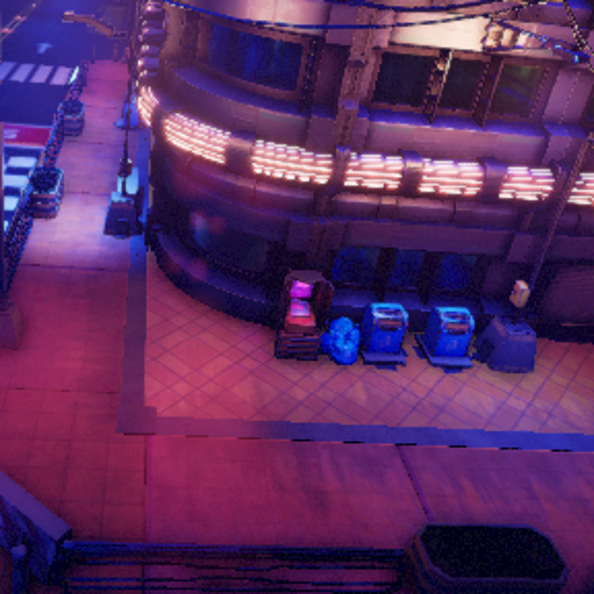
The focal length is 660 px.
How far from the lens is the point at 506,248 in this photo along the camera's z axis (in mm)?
16846

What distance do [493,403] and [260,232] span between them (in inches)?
253

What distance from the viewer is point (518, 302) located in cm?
1630

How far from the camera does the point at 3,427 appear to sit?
1201cm

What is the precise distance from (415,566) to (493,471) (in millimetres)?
3602

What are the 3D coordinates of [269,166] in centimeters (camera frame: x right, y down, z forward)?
(-66, -287, 1412)

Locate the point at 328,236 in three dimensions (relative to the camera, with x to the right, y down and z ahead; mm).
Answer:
(641, -1445, 15259)

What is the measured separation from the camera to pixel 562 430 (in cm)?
1548

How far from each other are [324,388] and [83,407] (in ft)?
17.2

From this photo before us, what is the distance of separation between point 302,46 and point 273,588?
10.3 meters

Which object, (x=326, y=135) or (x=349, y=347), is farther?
(x=349, y=347)

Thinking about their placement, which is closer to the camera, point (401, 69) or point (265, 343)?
point (401, 69)

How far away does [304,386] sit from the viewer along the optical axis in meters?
14.9

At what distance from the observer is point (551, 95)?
15.3 metres

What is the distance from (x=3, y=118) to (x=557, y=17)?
21.9 meters

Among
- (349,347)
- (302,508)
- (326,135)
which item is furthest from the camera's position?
(349,347)

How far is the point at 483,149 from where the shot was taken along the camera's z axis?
1526 cm

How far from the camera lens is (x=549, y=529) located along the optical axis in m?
13.0

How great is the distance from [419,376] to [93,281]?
8.42 m

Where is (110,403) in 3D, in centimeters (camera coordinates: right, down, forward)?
(-383, 212, 1319)

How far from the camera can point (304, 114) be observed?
45.8ft

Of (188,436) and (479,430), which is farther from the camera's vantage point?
(479,430)

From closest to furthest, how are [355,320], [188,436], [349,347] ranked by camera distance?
1. [188,436]
2. [349,347]
3. [355,320]
